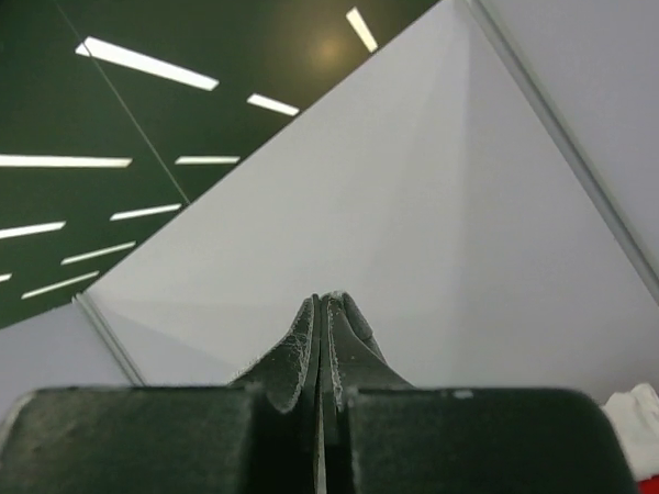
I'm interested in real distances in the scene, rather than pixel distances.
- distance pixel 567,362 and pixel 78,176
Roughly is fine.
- approximately 1.8 metres
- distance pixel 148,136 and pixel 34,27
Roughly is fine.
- approximately 0.5 metres
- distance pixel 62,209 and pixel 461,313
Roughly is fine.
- approximately 1.7 metres
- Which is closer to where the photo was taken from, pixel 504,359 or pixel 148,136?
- pixel 504,359
